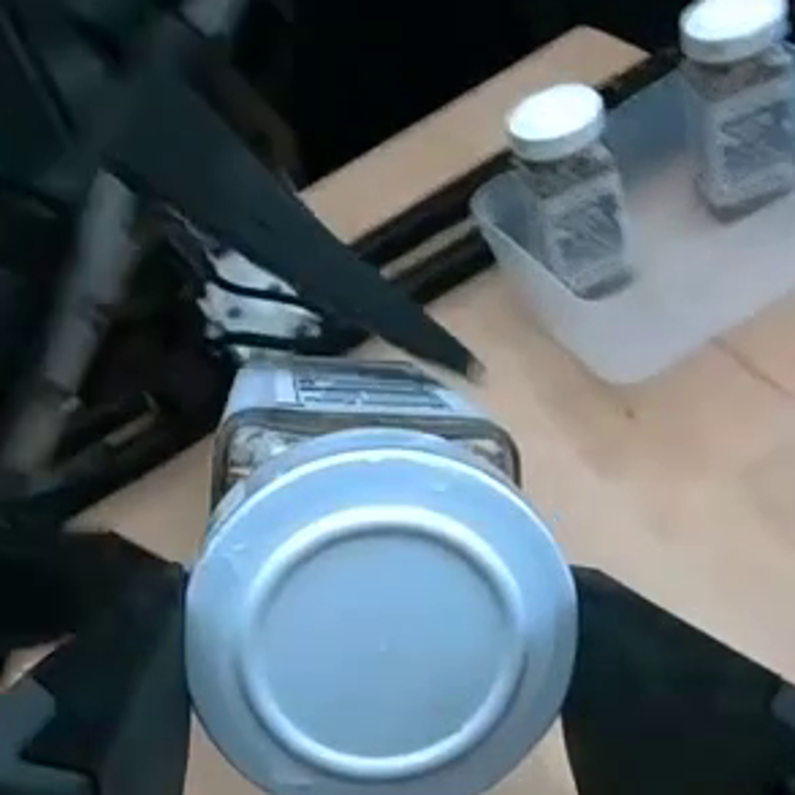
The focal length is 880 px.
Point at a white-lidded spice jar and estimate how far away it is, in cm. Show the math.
Location: (554, 123)
Endpoints: (533, 202), (620, 181)
Size in pixels = √((620 − 533)² + (202 − 181)²) = 89 px
Real size ≈ 4.2 cm
Distance = focal length × real size / size in pixels = 880 × 4.2 / 89 = 41.5 cm
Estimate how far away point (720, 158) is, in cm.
45.2
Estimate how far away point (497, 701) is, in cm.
9.6
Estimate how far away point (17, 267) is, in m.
0.166
